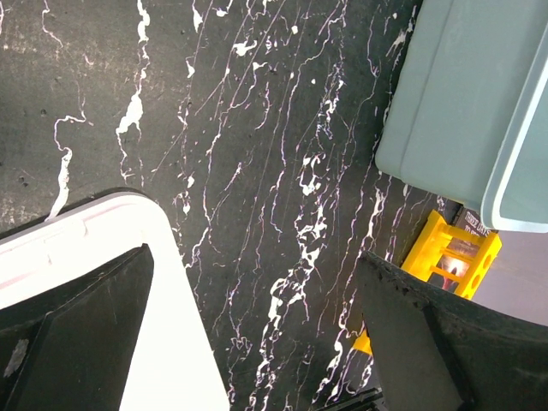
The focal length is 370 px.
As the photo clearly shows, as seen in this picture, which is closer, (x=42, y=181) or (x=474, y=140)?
(x=42, y=181)

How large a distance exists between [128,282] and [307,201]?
27.7 centimetres

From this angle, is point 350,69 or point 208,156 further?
point 350,69

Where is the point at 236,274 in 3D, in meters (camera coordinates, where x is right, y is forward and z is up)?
(-0.036, 0.351, -0.065)

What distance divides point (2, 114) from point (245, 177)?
18.0 centimetres

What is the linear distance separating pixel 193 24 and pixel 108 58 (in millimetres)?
65

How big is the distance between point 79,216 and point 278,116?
18.1 cm

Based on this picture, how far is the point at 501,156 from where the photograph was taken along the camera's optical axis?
0.307 meters

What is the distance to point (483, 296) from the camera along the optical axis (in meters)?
0.751

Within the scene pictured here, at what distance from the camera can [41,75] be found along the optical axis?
20.7 cm

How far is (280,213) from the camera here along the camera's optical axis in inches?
14.30

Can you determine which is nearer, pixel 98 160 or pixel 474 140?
pixel 98 160

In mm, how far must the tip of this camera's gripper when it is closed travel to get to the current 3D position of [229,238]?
186

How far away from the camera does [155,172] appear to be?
0.268m

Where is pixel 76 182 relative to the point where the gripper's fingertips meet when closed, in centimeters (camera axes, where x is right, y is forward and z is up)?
(-12.0, 8.7, 3.4)

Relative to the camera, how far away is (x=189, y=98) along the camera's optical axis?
26.8cm

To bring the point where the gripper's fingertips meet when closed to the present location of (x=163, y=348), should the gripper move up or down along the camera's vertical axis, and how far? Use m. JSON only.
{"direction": "down", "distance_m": 0.103}

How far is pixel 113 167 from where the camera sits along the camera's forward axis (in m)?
0.248

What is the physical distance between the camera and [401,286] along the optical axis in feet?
0.335

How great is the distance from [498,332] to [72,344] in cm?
8.9

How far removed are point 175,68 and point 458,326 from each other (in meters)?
0.241

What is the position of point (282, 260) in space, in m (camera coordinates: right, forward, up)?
(0.008, 0.385, -0.057)

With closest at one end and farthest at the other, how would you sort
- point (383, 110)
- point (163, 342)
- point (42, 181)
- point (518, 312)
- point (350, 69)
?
point (42, 181) → point (163, 342) → point (350, 69) → point (383, 110) → point (518, 312)

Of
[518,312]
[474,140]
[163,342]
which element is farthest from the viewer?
[518,312]

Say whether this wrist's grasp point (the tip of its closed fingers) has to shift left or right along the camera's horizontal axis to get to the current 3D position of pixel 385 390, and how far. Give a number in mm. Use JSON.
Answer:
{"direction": "right", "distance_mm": 44}

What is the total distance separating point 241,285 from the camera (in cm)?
35.9

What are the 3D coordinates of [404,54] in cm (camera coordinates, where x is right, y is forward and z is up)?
(14.2, 41.1, 16.5)
